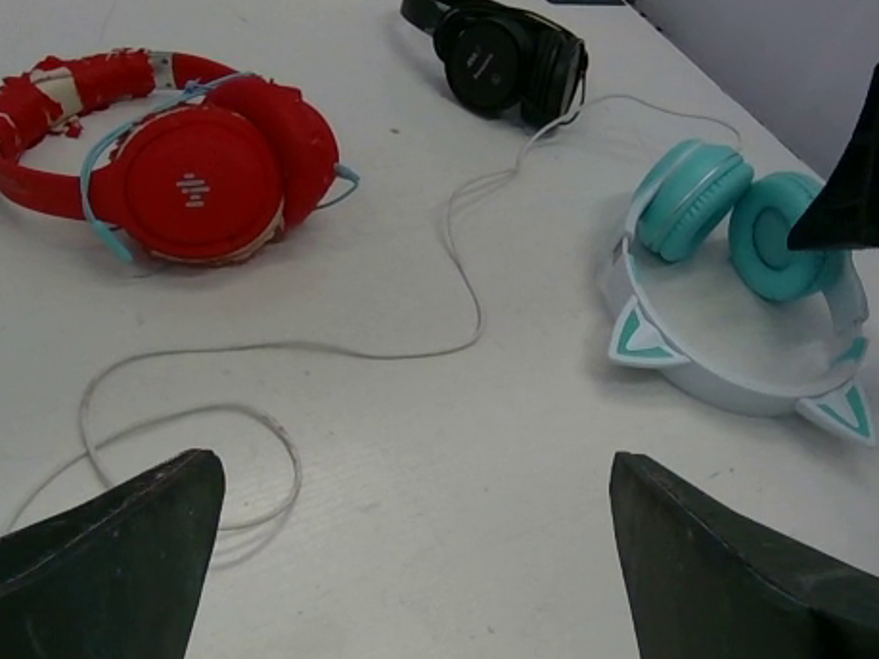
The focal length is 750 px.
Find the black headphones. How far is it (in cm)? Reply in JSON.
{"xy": [506, 56], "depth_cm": 55.8}
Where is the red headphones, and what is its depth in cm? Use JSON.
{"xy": [205, 181], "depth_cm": 37.6}
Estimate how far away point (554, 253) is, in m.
0.51
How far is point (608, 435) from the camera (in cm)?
42.2
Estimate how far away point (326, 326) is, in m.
0.42
